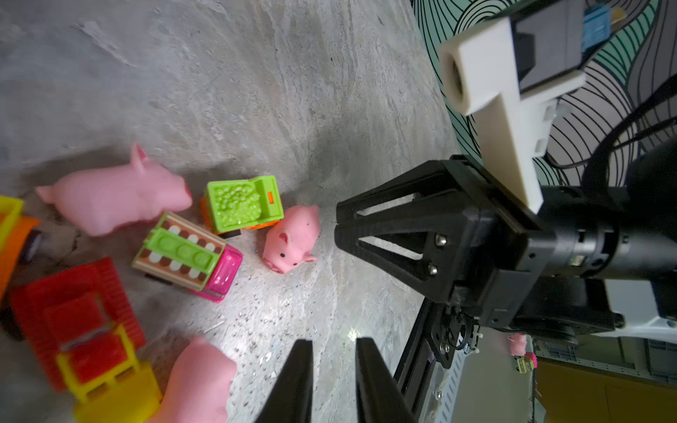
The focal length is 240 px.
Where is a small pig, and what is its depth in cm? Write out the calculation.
Pixel: (292, 235)
Edge pixels: (266, 235), (315, 241)
Size in pixels = sqrt((315 - 266)^2 + (241 - 235)^2) = 49 px
True size ≈ 3.3 cm
Depth = focal length * true size / size in pixels = 240 * 3.3 / 49 = 16.2 cm
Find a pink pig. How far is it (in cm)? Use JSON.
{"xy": [104, 198], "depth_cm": 9.5}
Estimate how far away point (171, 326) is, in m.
0.126
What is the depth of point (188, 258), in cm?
10.6
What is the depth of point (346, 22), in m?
0.269
